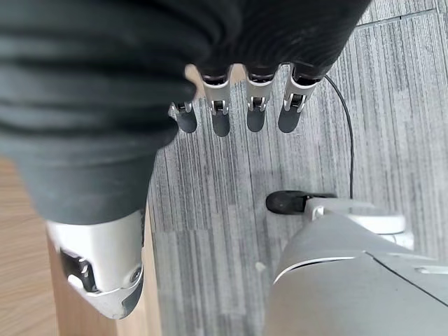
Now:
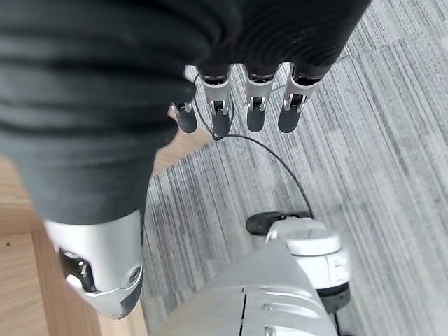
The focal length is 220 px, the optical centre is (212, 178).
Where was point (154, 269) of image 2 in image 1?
[170, 205]
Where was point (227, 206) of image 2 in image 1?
[262, 153]
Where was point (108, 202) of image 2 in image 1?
on the gripper
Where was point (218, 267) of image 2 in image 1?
[239, 213]
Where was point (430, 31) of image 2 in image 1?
out of view
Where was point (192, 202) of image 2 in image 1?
[223, 143]
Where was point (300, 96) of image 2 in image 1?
on the gripper
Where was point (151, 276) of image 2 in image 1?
[166, 211]
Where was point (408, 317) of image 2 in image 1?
hidden
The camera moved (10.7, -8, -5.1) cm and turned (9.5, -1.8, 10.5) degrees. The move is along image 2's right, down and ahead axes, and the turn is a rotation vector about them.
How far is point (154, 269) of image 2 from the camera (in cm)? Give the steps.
In image 1: (170, 205)
Lens distortion: small
Without the rotation = (170, 205) rotated by (-9.5, 1.8, -10.5) degrees = (185, 250)
Parallax in x = 185 - 154 = 31 px
Pixels from centre = 185 - 212 = -27 px
Depth = (focal length * move right - pixels from centre * move ahead) / parallax = (220 * 10.7 - (-27) * (-5.1)) / 31 = (2354 - 137.7) / 31 = 2216.3 / 31 = 71.5 cm
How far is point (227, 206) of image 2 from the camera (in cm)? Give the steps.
In image 1: (262, 153)
Lens distortion: small
Without the rotation = (262, 153) rotated by (-9.5, 1.8, -10.5) degrees = (267, 180)
Parallax in x = 267 - 227 = 40 px
Pixels from centre = 267 - 212 = 55 px
Depth = (focal length * move right - pixels from centre * move ahead) / parallax = (220 * 10.7 - 55 * (-5.1)) / 40 = (2354 - (-280.5)) / 40 = 2634.5 / 40 = 65.9 cm
